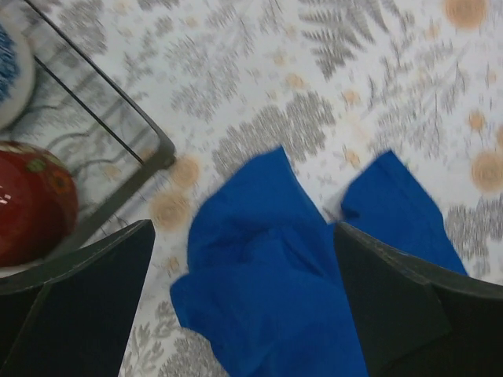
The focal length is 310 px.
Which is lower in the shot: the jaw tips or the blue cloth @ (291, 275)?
The blue cloth @ (291, 275)

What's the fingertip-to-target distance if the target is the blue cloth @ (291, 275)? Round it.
Approximately 11 centimetres

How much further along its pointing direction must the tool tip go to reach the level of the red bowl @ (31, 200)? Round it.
Approximately 6 centimetres

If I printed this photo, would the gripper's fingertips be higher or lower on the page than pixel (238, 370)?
Higher

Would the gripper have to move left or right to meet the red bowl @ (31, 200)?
Left

